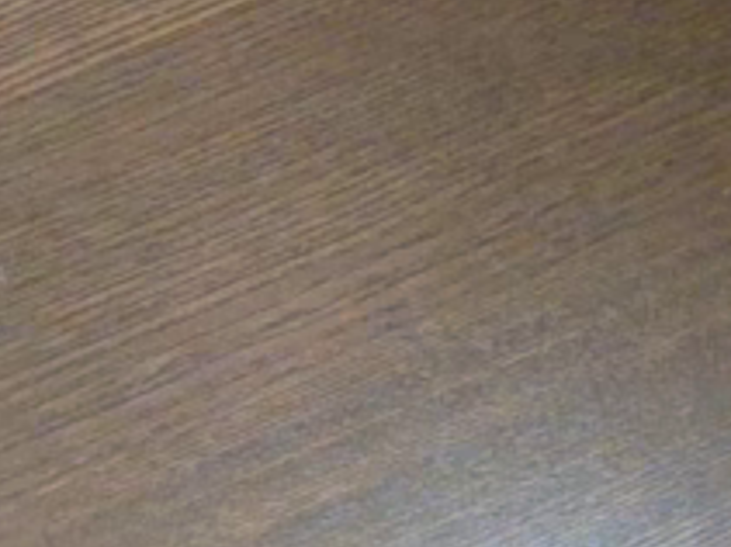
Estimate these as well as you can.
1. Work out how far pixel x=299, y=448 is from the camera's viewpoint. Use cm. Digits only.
32.1
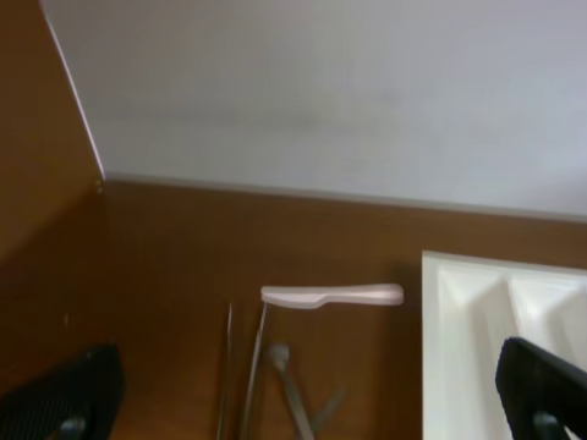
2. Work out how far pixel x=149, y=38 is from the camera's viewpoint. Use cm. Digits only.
61.8
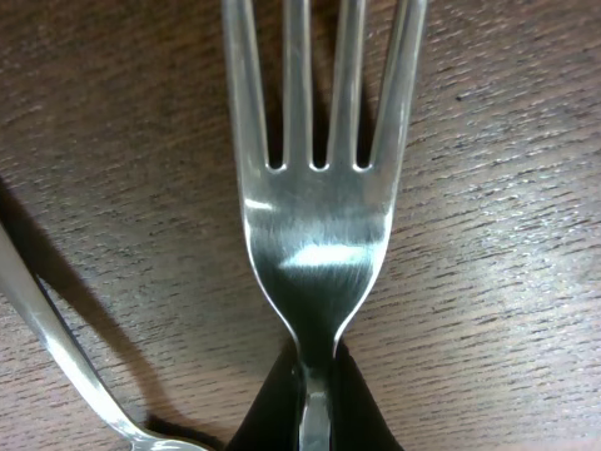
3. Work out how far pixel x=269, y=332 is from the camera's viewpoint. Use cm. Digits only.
9.1
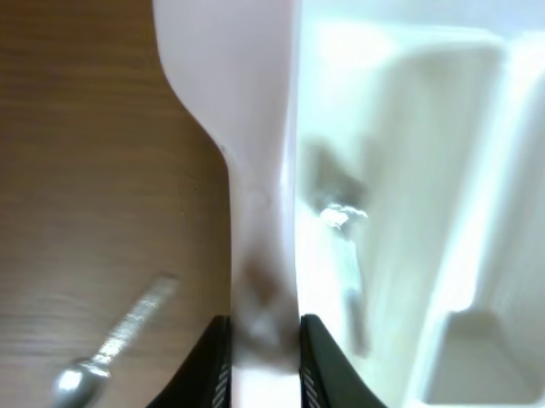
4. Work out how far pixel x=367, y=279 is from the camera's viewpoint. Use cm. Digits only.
23.6
